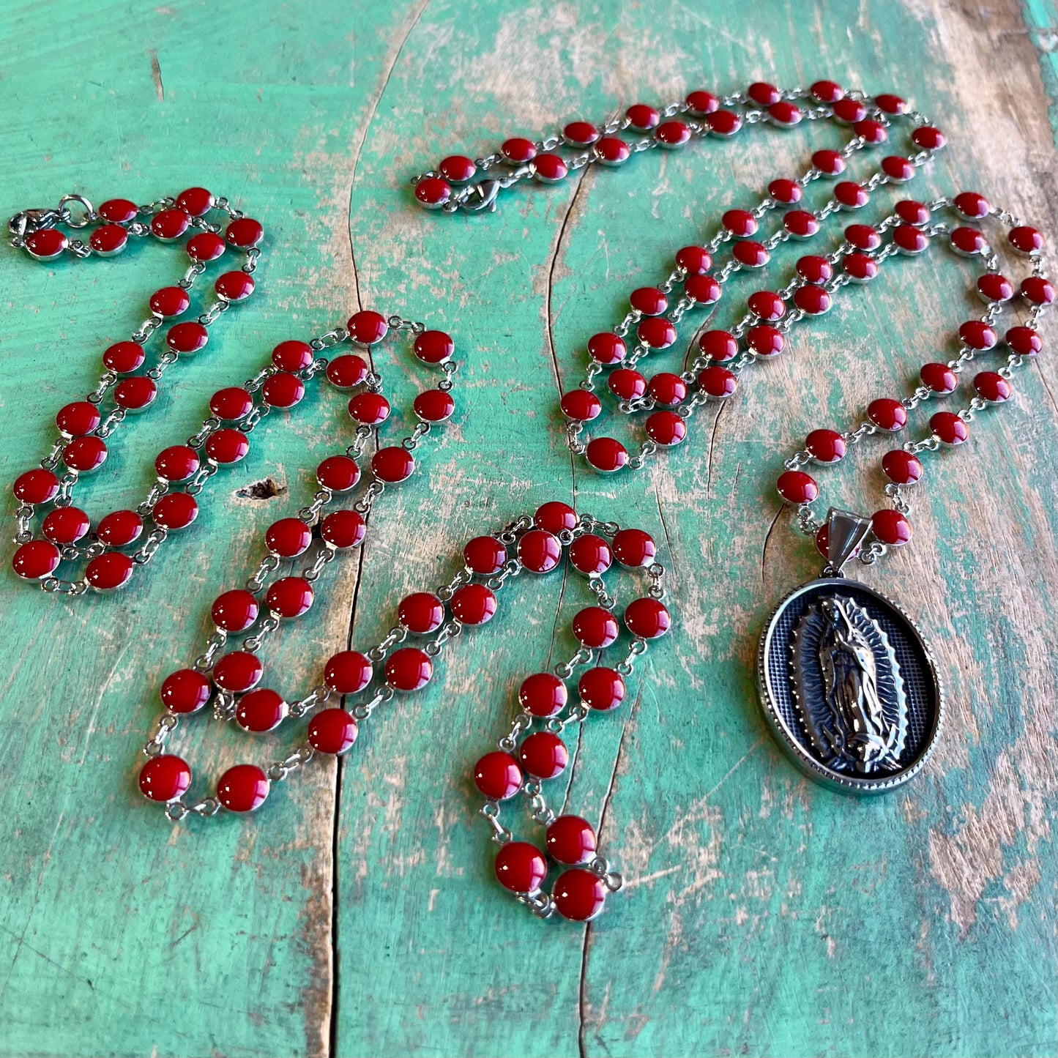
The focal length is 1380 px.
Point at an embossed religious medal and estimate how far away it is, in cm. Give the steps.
Position in the image: (848, 677)
Opposite edges: (832, 508), (874, 791)
Span in the image = sqrt((874 - 832)**2 + (791 - 508)**2) = 286 px
Actual span ~ 4.2 cm
Distance from the camera = focal length * actual span / span in the image = 1380 * 4.2 / 286 = 20.3 cm
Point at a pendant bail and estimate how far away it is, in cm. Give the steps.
Position in the image: (843, 537)
Opposite edges: (832, 575), (851, 511)
Span in the image = sqrt((851 - 832)**2 + (575 - 511)**2) = 67 px
Actual span ~ 1.1 cm
Distance from the camera = focal length * actual span / span in the image = 1380 * 1.1 / 67 = 22.7 cm
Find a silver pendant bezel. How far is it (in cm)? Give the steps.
Position in the image: (794, 739)
Opposite edges: (799, 587), (881, 793)
Span in the image = sqrt((881 - 799)**2 + (793 - 587)**2) = 222 px
Actual span ~ 3.2 cm
Distance from the camera = focal length * actual span / span in the image = 1380 * 3.2 / 222 = 19.9 cm
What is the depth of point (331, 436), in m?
0.225
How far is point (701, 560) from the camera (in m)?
0.216
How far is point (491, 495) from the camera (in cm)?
22.1
